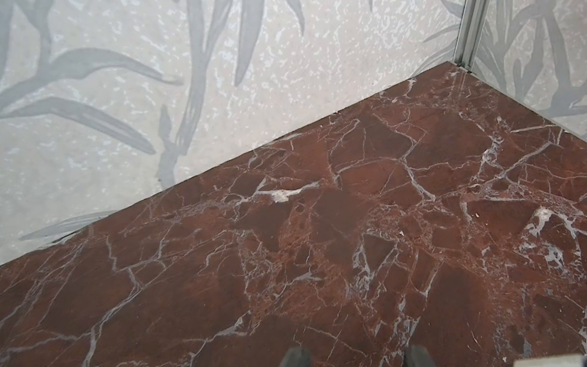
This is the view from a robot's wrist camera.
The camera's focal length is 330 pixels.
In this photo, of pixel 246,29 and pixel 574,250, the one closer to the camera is pixel 574,250.
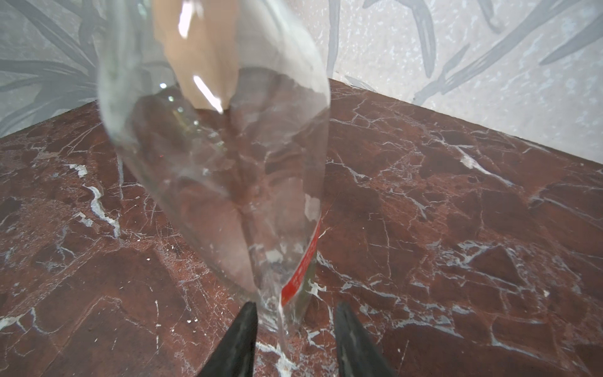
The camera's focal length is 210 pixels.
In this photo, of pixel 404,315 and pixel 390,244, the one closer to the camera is pixel 404,315.
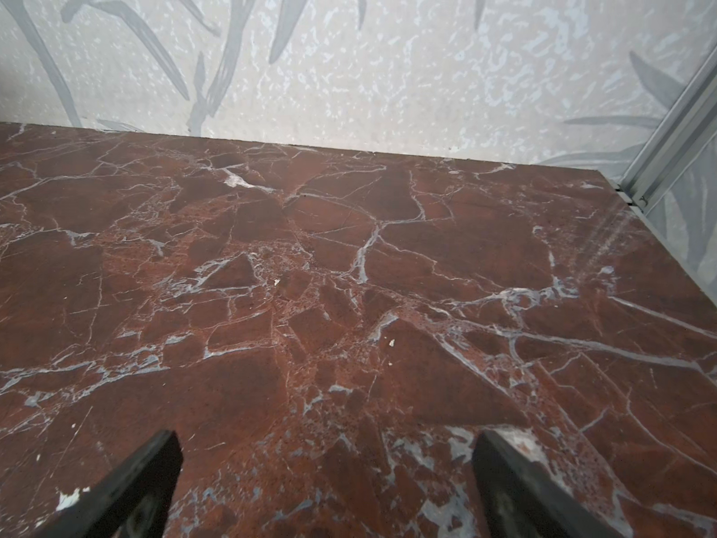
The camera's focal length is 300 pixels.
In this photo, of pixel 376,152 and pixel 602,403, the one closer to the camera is pixel 602,403.
